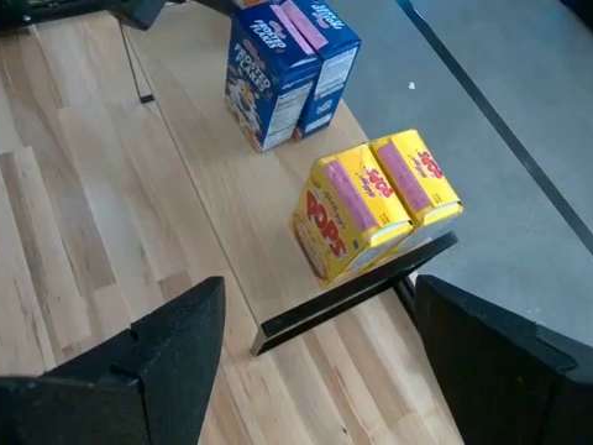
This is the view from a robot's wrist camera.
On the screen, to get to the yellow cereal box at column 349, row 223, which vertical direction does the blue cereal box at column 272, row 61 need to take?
down
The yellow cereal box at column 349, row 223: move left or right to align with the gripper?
left
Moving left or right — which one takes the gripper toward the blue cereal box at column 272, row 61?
left
